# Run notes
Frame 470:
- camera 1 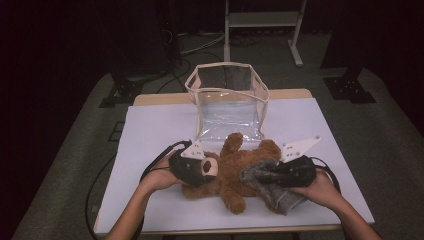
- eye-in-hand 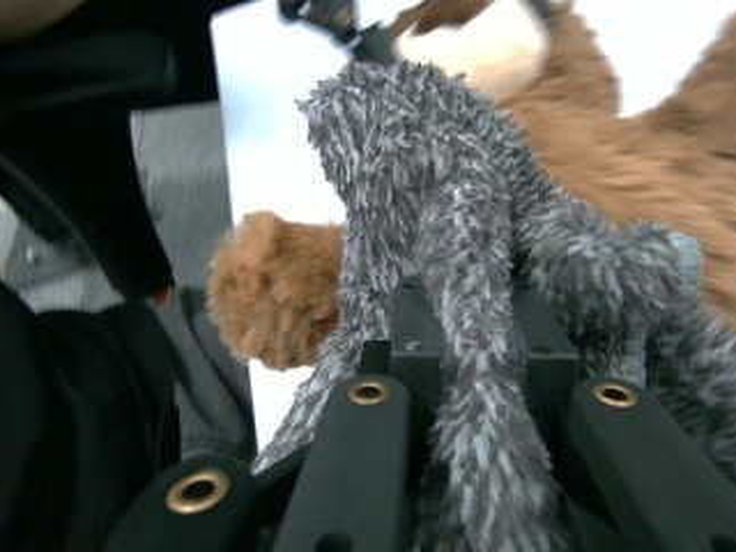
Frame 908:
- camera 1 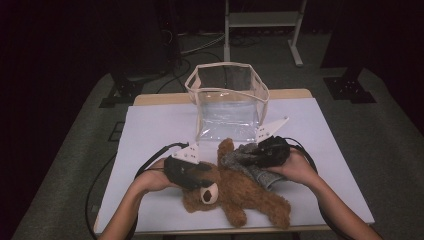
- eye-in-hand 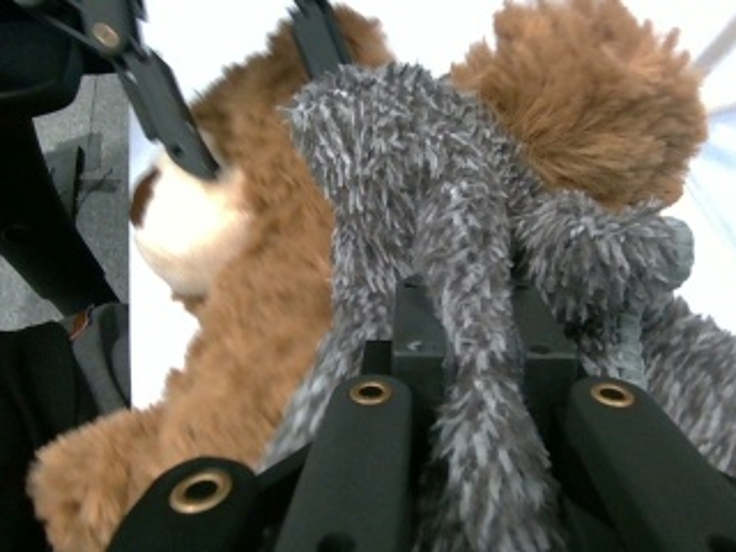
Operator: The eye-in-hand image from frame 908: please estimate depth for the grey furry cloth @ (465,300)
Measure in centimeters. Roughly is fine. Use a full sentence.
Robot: Along the camera's viewing axis, the grey furry cloth @ (465,300) is 8 cm out.
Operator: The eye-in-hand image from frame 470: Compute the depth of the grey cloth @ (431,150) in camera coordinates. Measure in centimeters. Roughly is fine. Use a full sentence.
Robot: The grey cloth @ (431,150) lies at roughly 11 cm from the camera.
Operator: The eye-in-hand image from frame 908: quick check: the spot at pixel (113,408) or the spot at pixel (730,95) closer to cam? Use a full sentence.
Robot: Of the spot at pixel (730,95) and the spot at pixel (113,408), the one nearer the lens is the spot at pixel (730,95).
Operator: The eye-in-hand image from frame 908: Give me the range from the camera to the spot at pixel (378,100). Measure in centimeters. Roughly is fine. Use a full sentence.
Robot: Along the camera's viewing axis, the spot at pixel (378,100) is 11 cm out.
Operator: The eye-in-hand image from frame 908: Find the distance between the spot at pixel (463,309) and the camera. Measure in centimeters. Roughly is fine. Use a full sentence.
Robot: The camera sees the spot at pixel (463,309) at a depth of 8 cm.
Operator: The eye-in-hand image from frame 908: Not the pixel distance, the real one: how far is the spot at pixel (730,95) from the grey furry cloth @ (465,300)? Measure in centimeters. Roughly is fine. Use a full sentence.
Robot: distance from the spot at pixel (730,95) to the grey furry cloth @ (465,300) is roughly 30 cm
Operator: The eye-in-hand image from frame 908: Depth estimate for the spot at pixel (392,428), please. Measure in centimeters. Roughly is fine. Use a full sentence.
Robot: The z-distance from the camera to the spot at pixel (392,428) is 6 cm.
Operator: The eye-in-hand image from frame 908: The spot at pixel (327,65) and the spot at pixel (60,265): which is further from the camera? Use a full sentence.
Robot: Comparing how far the spot at pixel (327,65) and the spot at pixel (60,265) are from the camera, the farther is the spot at pixel (60,265).
